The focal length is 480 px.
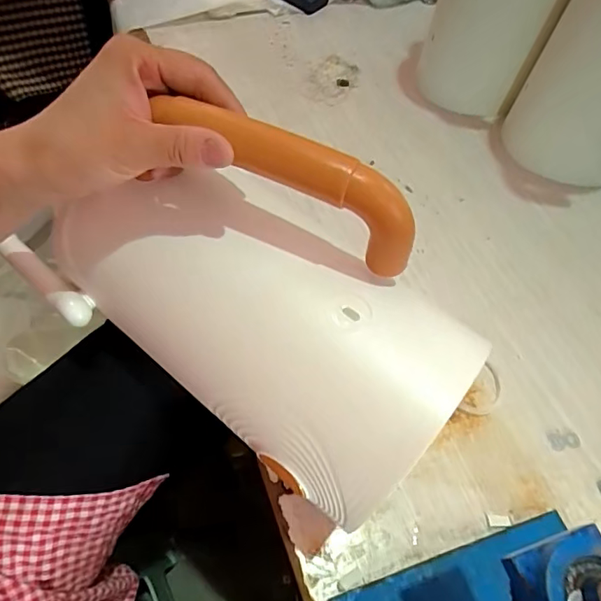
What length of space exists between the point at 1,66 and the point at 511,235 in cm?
88.4

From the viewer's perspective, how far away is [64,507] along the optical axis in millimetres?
403

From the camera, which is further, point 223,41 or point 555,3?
point 223,41

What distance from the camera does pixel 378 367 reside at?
0.875 feet

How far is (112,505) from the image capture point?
1.407ft

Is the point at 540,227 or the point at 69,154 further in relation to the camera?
the point at 540,227

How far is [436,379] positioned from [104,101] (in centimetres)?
23.5

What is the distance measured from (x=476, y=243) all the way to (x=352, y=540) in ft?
1.127

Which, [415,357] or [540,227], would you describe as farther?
[540,227]

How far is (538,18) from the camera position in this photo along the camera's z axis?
1.793 ft

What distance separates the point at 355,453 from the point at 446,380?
62 millimetres

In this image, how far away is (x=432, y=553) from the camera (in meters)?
0.403

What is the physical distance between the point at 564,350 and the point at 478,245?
142 millimetres

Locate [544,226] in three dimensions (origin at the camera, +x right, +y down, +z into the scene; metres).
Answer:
(0.285, -0.088, 0.575)

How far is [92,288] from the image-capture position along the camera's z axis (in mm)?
343

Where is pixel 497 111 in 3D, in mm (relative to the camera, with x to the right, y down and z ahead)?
(264, -255, 650)

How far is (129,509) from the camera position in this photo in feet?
1.481

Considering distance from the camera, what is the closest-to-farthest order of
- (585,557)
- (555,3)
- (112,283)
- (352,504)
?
(585,557) < (352,504) < (112,283) < (555,3)

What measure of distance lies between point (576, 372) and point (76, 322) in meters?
0.463

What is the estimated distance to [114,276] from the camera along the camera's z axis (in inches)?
12.29

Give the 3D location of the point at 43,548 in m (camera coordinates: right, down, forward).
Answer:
(-0.213, 0.205, 0.403)

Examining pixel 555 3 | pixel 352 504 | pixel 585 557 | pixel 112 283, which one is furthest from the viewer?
pixel 555 3

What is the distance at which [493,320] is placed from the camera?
1.675 feet
